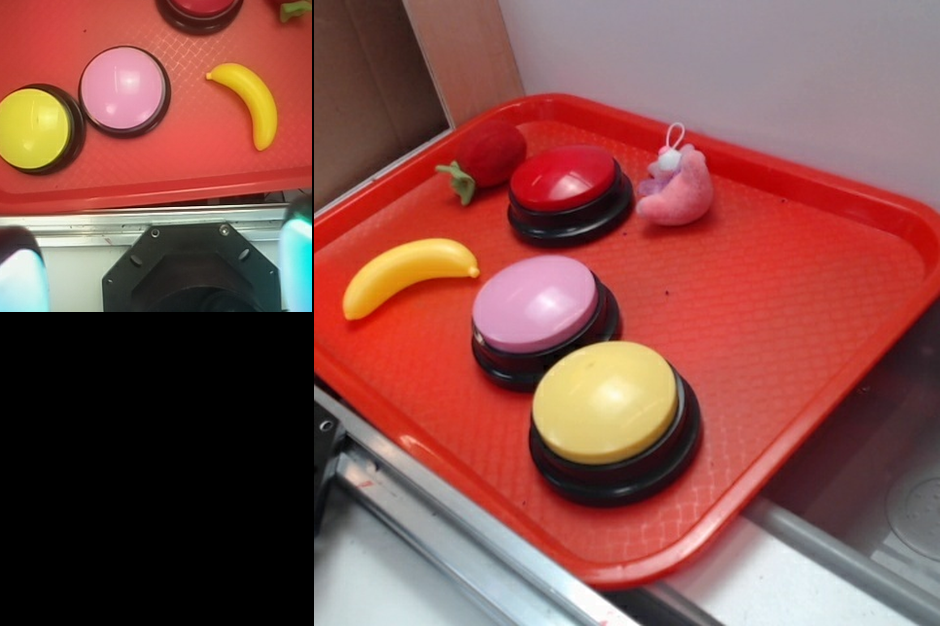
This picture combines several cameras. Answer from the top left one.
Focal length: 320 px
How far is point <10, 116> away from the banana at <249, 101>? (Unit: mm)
approx. 217 millimetres
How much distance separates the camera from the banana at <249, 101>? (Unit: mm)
approx. 297 millimetres
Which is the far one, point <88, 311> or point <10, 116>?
point <88, 311>
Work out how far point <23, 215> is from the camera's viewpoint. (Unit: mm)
approx. 315 millimetres
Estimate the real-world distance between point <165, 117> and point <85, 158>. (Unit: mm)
approx. 88 millimetres
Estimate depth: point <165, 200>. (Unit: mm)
approx. 306 millimetres
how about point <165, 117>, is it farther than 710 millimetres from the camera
nope
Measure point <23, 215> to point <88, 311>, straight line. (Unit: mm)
approx. 116 millimetres
